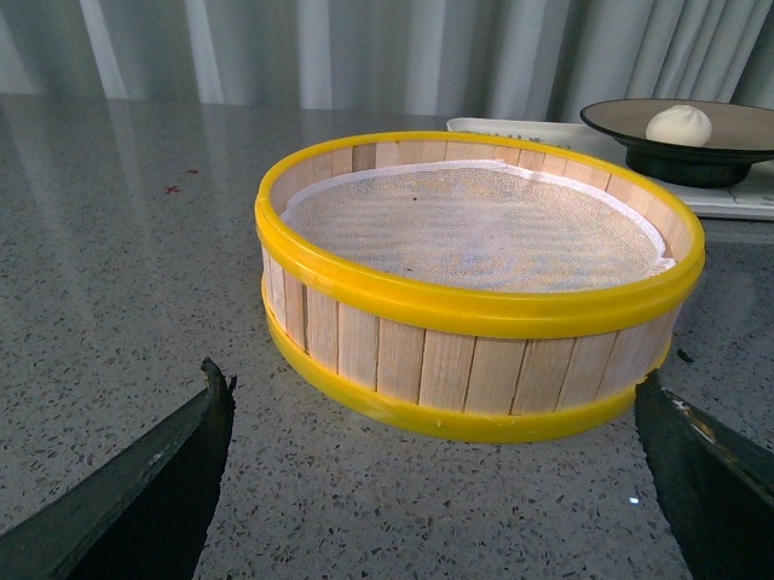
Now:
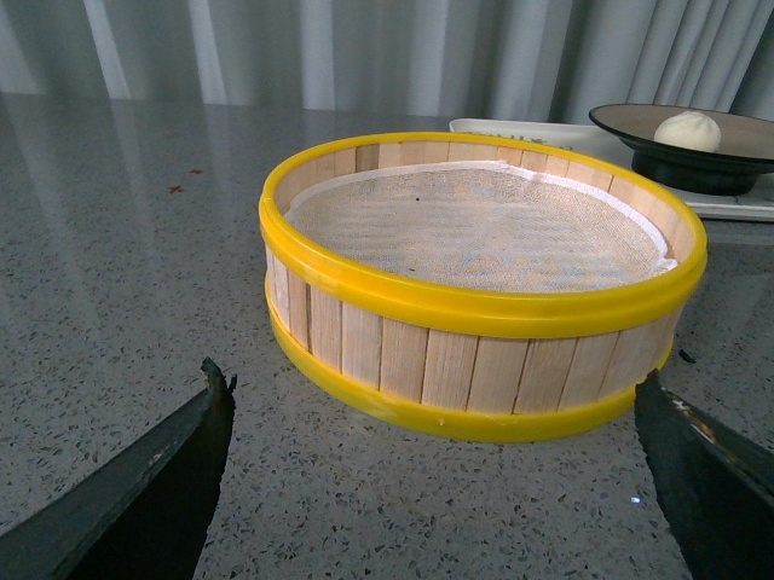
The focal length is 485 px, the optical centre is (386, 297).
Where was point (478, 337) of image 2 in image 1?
[475, 338]
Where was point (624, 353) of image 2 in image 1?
[622, 353]
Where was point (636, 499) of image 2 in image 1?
[635, 500]
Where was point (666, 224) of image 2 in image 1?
[664, 223]
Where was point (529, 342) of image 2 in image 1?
[526, 342]
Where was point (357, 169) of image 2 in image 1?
[354, 169]
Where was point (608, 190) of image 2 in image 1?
[606, 189]
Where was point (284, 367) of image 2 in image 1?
[281, 368]
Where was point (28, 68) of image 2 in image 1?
[24, 68]
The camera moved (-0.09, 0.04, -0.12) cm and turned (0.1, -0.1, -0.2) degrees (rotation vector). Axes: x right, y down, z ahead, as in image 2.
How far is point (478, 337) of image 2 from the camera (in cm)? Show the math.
Same point in image 1: (475, 338)
Lens distortion: small
With the camera's turn undone = (475, 338) rotated by (-0.1, 0.1, 0.2) degrees = (476, 339)
Parallax in x = 476 - 478 = -2 px, too small to triangulate
Estimated depth ≈ 16.8 cm
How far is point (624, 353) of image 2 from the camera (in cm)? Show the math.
Same point in image 1: (622, 353)
Lens distortion: small
With the camera's turn undone = (622, 353) rotated by (-0.1, 0.1, 0.2) degrees = (623, 355)
Parallax in y = 355 - 353 = 2 px, too small to triangulate
Estimated depth ≈ 18.5 cm
